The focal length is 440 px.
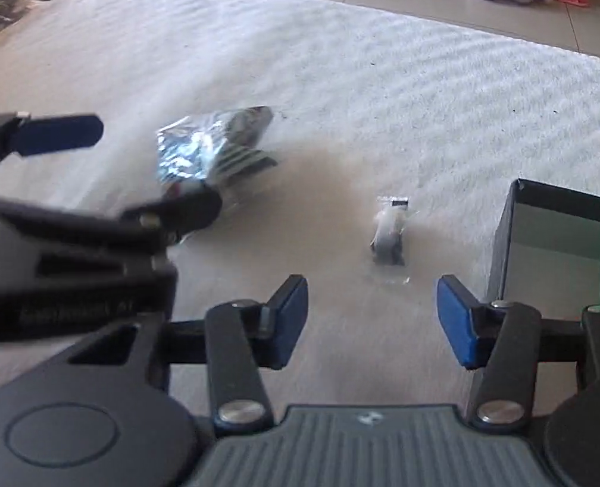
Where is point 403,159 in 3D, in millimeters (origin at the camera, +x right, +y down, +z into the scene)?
(60, -49, 249)

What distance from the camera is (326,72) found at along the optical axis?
306 mm

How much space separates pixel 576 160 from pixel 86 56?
42.3 centimetres

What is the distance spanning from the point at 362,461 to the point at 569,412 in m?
0.030

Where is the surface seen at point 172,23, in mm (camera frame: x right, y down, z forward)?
(-131, -206, 380)

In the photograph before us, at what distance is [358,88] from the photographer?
0.293m

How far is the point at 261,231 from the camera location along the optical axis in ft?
0.746

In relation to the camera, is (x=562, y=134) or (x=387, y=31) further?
(x=387, y=31)

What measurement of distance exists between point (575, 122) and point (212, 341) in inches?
11.33

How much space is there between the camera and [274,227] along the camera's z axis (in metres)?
0.229

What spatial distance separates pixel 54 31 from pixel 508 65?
0.479 meters

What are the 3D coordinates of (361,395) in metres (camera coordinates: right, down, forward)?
(0.023, 0.063, 0.175)

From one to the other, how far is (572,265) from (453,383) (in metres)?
0.086

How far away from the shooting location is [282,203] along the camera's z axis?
238 millimetres

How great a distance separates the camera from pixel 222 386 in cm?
6.9

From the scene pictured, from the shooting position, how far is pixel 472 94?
0.921 feet

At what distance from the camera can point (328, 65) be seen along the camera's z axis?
1.021ft

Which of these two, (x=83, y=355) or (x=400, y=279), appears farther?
(x=400, y=279)

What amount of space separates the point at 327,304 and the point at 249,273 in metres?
0.041

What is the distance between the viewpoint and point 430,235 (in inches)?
8.54

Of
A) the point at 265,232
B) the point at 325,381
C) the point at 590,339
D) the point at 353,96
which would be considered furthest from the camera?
the point at 353,96

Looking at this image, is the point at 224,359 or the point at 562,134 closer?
the point at 224,359

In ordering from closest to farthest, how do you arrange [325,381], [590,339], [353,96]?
[590,339]
[325,381]
[353,96]
